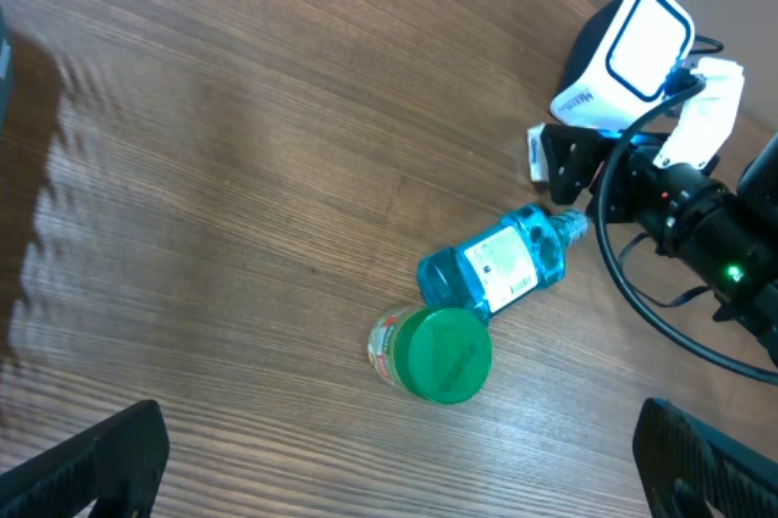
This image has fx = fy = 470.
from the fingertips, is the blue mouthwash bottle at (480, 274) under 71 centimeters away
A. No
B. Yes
B
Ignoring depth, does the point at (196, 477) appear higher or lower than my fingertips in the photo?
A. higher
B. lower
B
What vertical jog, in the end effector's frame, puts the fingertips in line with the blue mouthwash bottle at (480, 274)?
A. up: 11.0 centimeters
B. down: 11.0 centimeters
B
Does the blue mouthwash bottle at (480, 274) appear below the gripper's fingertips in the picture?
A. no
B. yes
A
